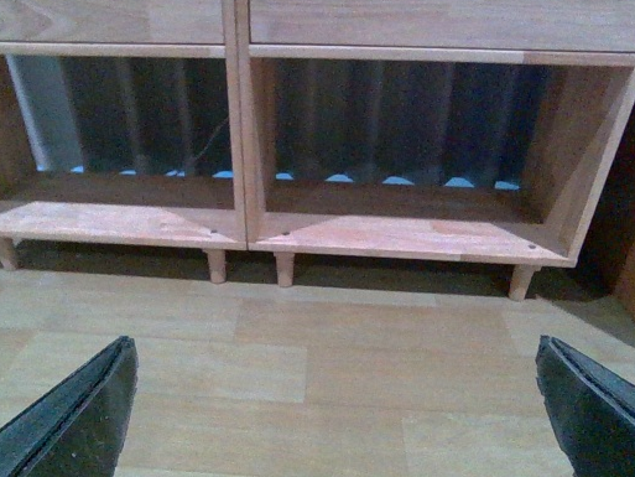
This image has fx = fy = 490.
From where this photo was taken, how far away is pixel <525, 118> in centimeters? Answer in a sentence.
I'd say 101.4 centimeters.
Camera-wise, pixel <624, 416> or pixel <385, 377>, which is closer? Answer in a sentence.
That's pixel <624, 416>.
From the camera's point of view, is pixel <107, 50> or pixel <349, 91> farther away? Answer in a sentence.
Pixel <349, 91> is the more distant one.
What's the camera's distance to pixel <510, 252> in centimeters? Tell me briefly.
Around 94.1 centimeters.
